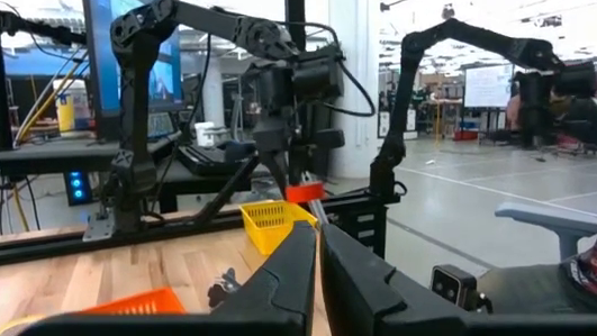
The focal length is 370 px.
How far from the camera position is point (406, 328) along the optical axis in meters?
0.05

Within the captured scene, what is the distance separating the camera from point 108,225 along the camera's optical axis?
669mm

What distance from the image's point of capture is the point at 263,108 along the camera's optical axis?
0.56 metres

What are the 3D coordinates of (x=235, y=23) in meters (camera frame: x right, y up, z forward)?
(-0.096, 0.220, 0.553)

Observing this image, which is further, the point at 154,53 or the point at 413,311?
the point at 154,53

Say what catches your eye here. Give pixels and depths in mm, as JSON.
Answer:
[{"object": "blue computer monitor", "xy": [163, 82], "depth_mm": 1110}]

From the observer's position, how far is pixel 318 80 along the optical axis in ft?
1.79

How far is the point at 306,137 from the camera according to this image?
57.2 centimetres

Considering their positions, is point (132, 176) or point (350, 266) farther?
point (132, 176)

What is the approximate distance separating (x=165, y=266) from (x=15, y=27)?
706 mm

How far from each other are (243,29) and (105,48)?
0.44 metres

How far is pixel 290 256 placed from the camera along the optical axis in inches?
3.21

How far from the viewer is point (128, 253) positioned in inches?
24.41

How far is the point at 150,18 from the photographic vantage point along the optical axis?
0.58 meters

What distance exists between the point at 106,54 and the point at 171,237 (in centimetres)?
45.3

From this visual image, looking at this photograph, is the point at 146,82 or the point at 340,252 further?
the point at 146,82

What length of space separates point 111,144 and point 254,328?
99.5 centimetres

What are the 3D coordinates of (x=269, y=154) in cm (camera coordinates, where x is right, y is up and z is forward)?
(-4.6, 2.1, 57.0)
